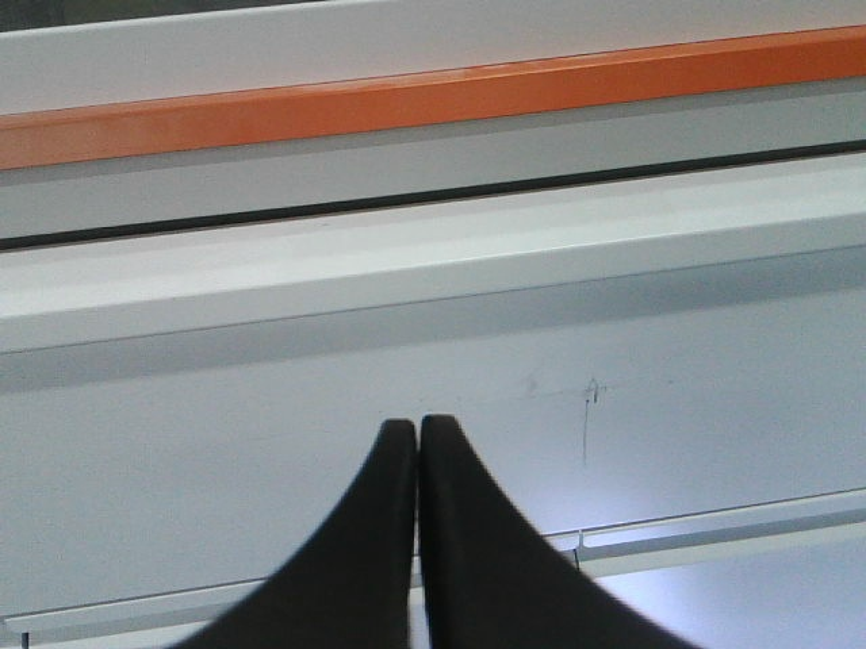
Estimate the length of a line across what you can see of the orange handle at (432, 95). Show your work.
Real span ~ 2.5 cm
Opposite edges: (430, 72), (435, 123)
Span in pixels = sqrt((435 - 430)**2 + (123 - 72)**2) = 51 px
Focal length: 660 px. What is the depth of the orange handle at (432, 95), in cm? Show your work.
Depth = focal length * real span / span in pixels = 660 * 2.5 / 51 = 32.4 cm
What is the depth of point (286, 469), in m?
0.359
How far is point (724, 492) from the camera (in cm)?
41.4
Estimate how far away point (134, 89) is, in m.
0.318
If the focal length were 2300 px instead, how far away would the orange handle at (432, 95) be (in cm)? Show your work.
Depth = focal length * real span / span in pixels = 2300 * 2.5 / 51 = 112.7 cm
